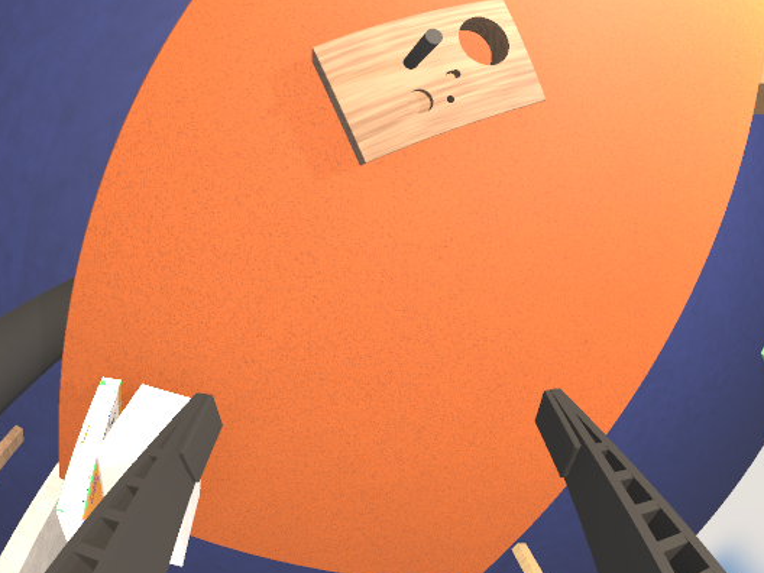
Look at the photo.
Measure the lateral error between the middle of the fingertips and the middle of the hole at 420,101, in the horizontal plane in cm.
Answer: 12.3cm
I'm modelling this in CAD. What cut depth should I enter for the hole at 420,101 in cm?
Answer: 0.6cm
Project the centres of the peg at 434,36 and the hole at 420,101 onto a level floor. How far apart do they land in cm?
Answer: 2.4cm
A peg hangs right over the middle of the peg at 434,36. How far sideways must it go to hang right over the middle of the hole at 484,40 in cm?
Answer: 5.1cm
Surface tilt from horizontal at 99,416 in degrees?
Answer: 90°
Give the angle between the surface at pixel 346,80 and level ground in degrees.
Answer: 0°
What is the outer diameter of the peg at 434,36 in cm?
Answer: 0.8cm
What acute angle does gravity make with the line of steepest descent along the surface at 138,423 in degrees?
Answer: 0°
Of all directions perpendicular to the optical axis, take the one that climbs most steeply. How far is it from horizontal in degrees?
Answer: 19°
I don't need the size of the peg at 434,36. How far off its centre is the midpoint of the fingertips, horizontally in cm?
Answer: 14.3cm
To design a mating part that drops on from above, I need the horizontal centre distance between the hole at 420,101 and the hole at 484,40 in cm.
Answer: 6.1cm
